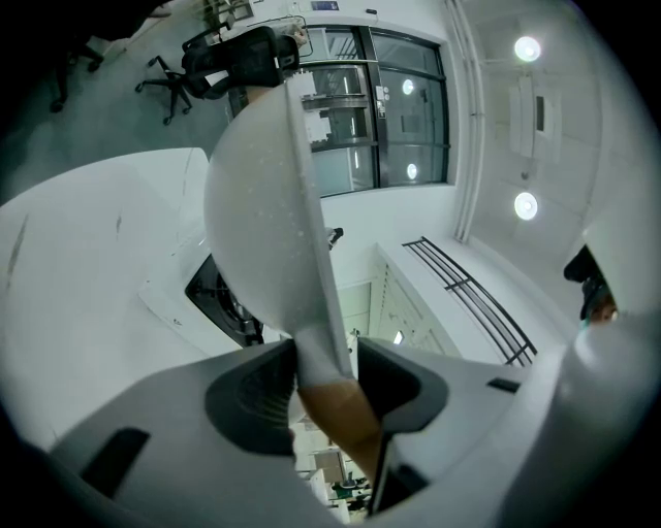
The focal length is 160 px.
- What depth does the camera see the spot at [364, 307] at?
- 188.4 in
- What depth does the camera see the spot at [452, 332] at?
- 60.5 in
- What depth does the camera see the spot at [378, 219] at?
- 120.8 in
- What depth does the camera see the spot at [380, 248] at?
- 128.4 in
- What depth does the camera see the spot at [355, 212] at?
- 115.4 in
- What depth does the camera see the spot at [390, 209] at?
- 117.6 in
